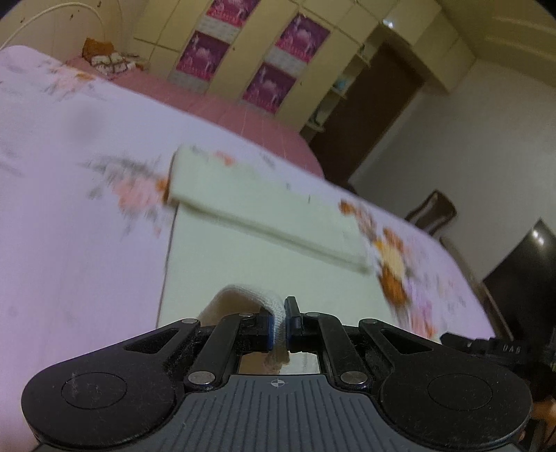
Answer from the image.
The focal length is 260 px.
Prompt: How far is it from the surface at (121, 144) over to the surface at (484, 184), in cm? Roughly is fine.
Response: 276

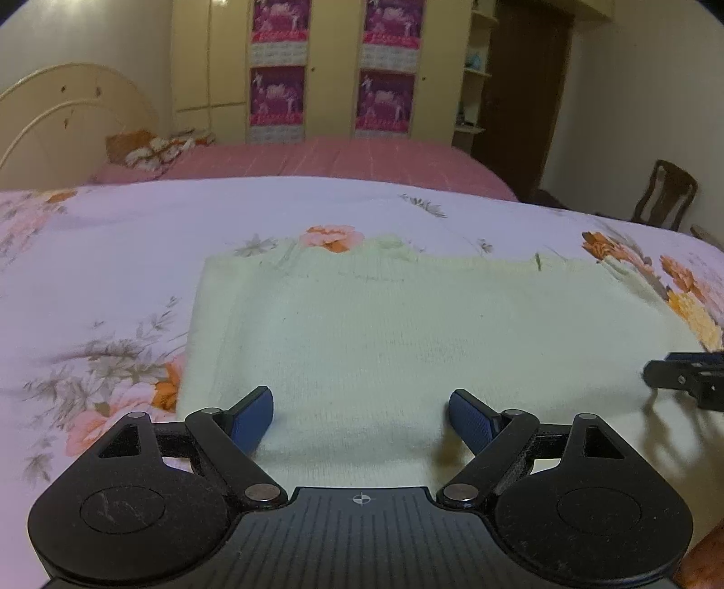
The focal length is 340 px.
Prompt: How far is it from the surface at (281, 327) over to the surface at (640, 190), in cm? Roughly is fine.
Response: 287

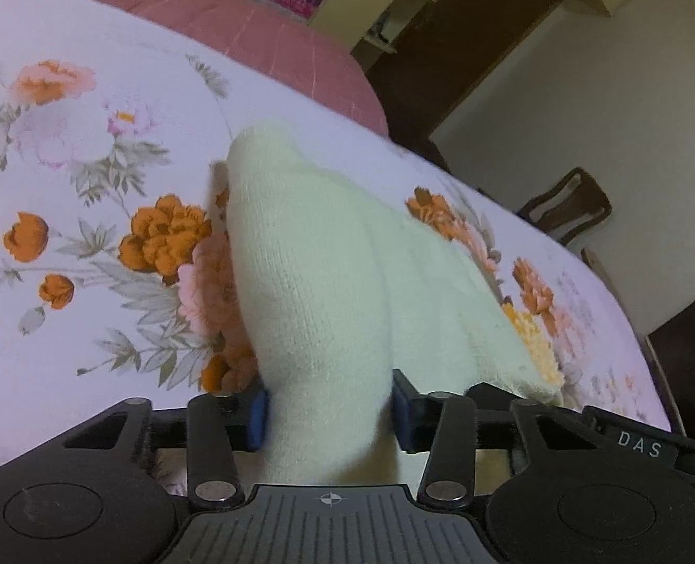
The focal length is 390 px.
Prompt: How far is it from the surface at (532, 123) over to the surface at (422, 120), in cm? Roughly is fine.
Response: 103

